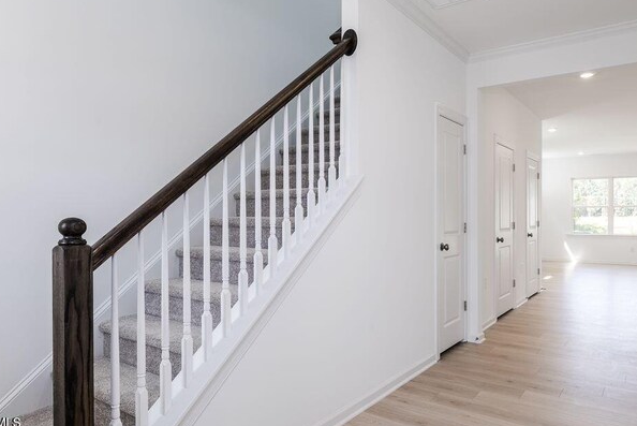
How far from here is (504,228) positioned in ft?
16.5

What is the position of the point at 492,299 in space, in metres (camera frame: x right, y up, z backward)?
(1.84, -0.92, -4.67)

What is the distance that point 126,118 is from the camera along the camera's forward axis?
261 cm

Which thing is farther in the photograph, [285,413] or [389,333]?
[389,333]

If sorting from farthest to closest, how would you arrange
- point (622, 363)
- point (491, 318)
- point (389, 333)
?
point (491, 318) → point (622, 363) → point (389, 333)

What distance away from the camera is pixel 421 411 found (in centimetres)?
267

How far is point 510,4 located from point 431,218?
1616 millimetres

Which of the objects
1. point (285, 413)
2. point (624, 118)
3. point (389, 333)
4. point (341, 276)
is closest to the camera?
point (285, 413)

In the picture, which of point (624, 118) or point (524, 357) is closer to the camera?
point (524, 357)

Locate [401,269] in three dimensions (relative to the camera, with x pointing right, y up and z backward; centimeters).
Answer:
(58, -40, -312)

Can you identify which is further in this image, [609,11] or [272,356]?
[609,11]

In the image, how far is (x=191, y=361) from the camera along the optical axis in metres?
1.70

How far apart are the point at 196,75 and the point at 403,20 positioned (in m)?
1.48

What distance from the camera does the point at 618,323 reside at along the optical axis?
474cm

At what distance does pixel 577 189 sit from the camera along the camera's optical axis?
35.4ft

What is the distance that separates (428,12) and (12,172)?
9.19 feet

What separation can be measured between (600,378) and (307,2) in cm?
391

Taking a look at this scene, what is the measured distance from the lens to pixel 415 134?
10.8ft

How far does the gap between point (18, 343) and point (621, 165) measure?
11726 mm

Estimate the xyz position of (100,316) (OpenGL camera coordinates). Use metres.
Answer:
(-1.20, -0.57, -2.48)

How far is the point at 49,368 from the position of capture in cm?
225

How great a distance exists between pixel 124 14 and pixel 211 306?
5.76 feet

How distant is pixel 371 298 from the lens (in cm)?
278
